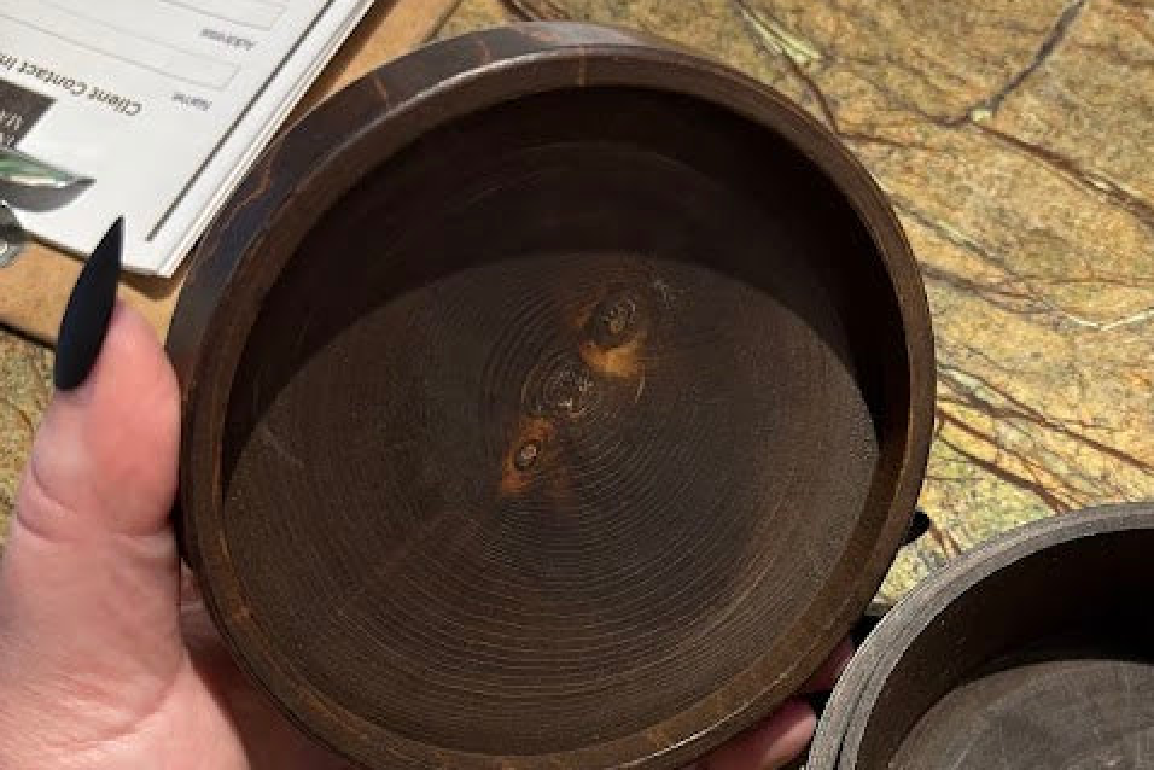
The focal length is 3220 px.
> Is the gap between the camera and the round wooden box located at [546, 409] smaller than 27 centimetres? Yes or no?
no
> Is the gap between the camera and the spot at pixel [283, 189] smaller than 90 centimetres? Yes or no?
yes
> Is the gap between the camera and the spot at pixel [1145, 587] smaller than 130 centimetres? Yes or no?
yes
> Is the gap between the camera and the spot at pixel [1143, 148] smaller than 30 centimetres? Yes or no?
no
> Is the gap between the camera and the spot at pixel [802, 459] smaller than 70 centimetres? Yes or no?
yes
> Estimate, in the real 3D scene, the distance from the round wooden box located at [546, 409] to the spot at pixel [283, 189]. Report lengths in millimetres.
about 65 millimetres
